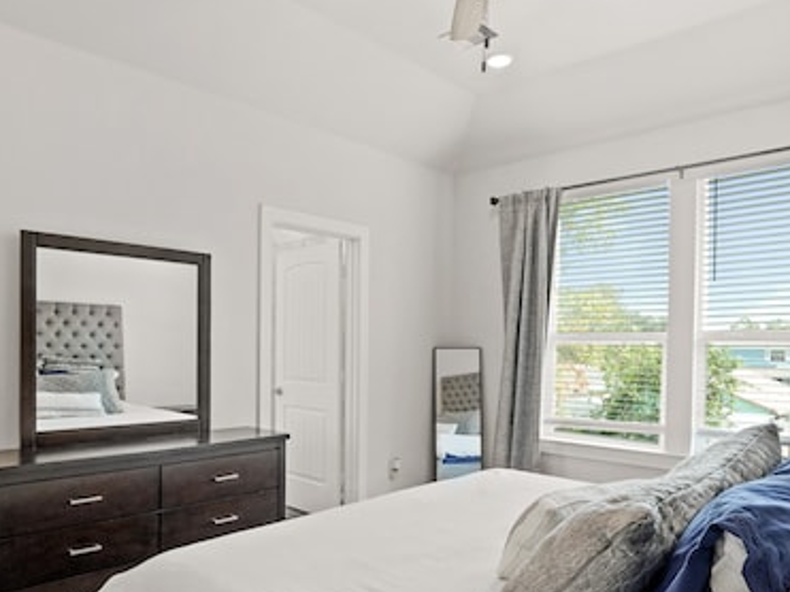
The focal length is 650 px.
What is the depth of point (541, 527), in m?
1.499
